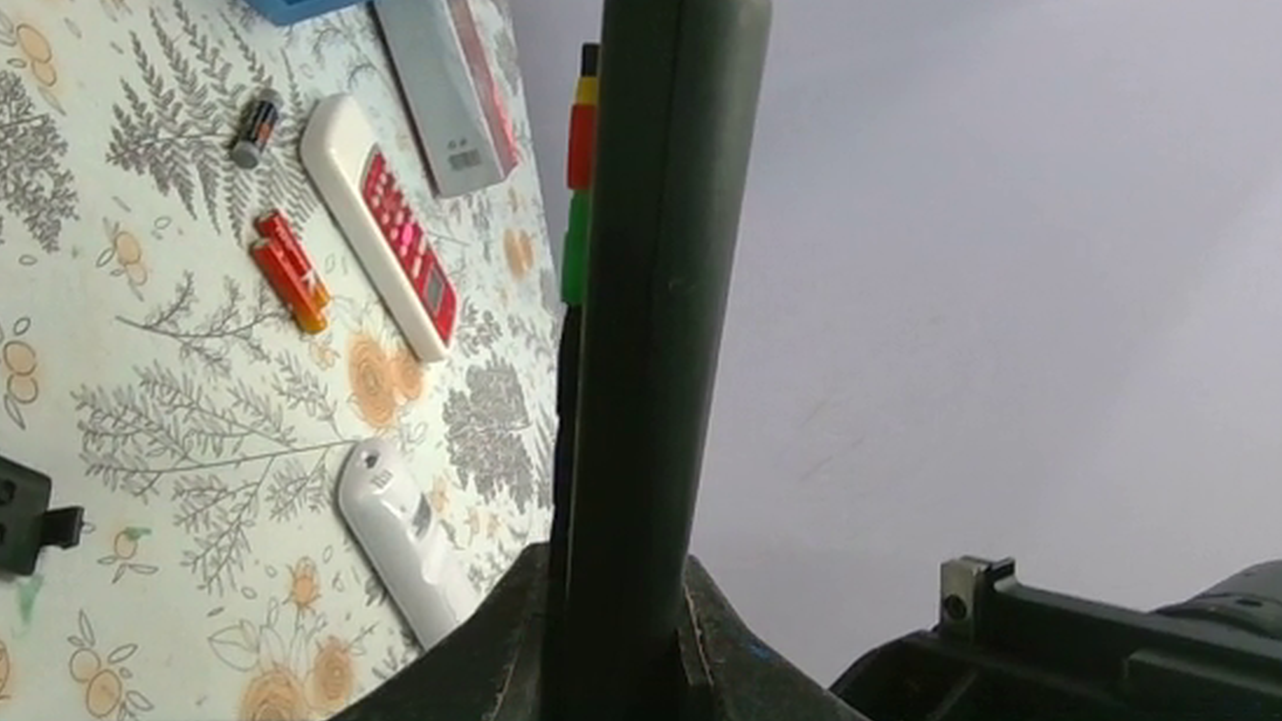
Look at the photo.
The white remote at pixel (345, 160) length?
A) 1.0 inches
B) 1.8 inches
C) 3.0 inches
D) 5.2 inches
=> D) 5.2 inches
